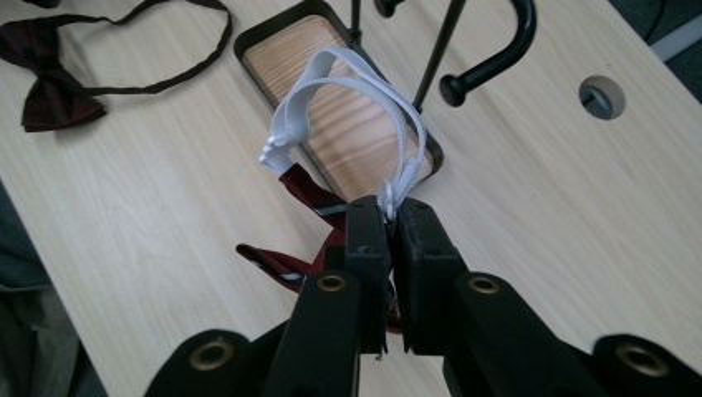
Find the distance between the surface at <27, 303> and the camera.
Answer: 0.358 m
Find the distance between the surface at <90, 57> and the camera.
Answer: 0.336 m
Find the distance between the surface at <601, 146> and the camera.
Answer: 0.350 m
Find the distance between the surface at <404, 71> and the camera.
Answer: 0.353 m
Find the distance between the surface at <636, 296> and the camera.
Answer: 0.318 m
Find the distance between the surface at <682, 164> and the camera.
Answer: 0.349 m
